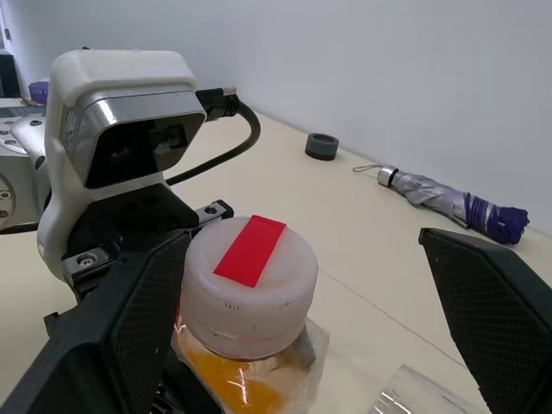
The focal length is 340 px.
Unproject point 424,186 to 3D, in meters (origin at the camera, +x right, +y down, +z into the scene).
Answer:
(0.251, -0.036, 0.551)

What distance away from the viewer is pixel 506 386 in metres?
0.066

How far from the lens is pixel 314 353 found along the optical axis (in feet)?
0.369

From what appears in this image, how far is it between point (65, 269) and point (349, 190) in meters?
0.496

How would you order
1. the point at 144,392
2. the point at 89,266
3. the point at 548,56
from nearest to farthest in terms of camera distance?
the point at 144,392 < the point at 89,266 < the point at 548,56

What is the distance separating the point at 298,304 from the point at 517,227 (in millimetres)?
513

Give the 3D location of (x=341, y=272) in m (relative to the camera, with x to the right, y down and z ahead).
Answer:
(0.081, 0.071, 0.383)

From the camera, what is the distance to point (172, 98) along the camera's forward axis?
11.7 centimetres

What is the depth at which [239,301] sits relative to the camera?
90mm

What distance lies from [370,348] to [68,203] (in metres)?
0.265

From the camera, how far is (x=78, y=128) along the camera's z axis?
0.352ft

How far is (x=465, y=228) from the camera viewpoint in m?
0.521

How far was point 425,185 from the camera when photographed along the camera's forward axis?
1.813 ft

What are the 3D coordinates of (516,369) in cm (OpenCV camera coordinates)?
(4.7, 3.0, 6.4)

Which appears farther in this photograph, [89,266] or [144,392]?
[89,266]

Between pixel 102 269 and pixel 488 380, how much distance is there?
0.403 feet

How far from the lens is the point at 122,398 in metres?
0.061

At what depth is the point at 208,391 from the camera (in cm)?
10.2

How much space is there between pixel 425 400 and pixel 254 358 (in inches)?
6.20

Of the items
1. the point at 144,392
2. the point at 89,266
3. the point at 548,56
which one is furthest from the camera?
the point at 548,56

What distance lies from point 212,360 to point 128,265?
4.6cm

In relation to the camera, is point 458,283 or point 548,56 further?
point 548,56

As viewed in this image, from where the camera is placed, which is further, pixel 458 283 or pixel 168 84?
pixel 168 84
